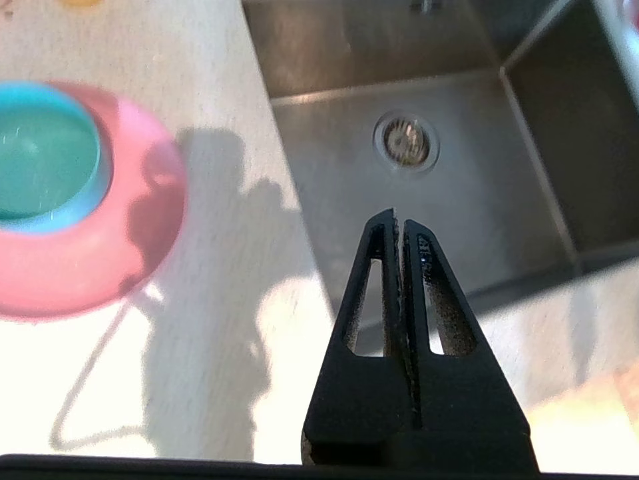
1. Could you figure out which of the point at (132, 318) and the point at (424, 20) is farther away? Reply in plain English.
Looks like the point at (424, 20).
2. Does the gap between the lens and the point at (262, 210) exceed 20 centimeters?
yes
3. depth of the point at (634, 115)
Reply in plain English.
Depth: 56.8 centimeters.
4. What's the depth to the point at (614, 206)? Reply in plain English.
61.6 centimeters from the camera.
5. From this vantage point, how far off is the point at (592, 149)? Reply in plain English.
That's 63.2 centimeters.
6. What distance is the point at (213, 413) from the camera at? Reply in plain English.
The point at (213, 413) sits about 35.3 centimeters away.
7. Checking: how far is the point at (213, 413) from the point at (424, 20)? Reply in plain English.
It's about 56.6 centimeters.
